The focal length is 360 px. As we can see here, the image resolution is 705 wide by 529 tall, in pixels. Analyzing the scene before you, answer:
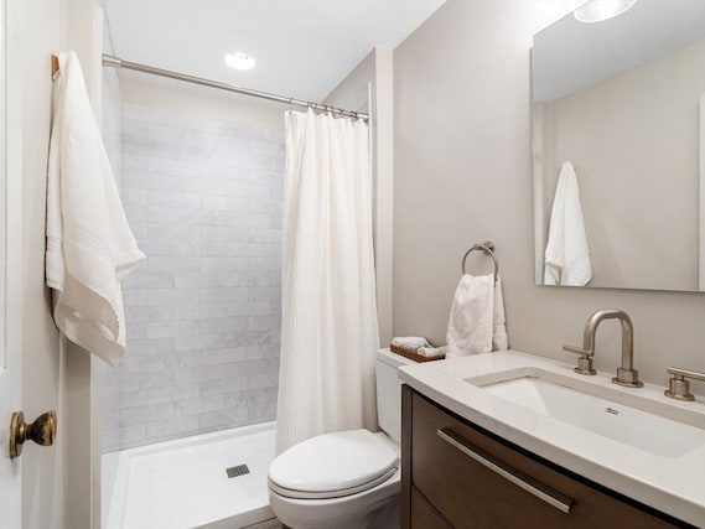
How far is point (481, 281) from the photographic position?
4.34ft

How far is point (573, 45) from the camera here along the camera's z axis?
111cm

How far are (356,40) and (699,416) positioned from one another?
78.7 inches

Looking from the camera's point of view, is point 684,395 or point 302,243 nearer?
point 684,395

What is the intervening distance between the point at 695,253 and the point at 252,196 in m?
2.38

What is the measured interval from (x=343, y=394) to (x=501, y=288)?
3.05ft

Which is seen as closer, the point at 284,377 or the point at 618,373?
the point at 618,373

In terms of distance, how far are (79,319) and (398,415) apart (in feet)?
3.84

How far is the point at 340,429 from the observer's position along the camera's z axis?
172cm

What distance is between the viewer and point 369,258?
6.05 ft

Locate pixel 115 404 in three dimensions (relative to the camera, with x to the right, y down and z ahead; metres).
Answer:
(-1.31, 0.78, 2.00)

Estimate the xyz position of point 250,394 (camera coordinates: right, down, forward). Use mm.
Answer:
(-723, 928, 2556)

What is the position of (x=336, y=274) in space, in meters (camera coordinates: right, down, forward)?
(-0.08, 0.05, 1.80)

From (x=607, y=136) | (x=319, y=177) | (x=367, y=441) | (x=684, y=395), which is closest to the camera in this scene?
(x=684, y=395)

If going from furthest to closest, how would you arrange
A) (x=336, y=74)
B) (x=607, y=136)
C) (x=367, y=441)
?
(x=336, y=74) → (x=367, y=441) → (x=607, y=136)

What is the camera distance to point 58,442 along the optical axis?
112 cm

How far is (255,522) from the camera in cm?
165

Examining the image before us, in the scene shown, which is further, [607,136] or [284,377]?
[284,377]

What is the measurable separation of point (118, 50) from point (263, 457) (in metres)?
2.52

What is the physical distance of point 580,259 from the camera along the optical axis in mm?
1085

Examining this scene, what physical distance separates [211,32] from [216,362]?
1.97 m

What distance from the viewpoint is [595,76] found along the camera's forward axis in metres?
1.06

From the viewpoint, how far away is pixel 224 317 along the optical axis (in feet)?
8.16
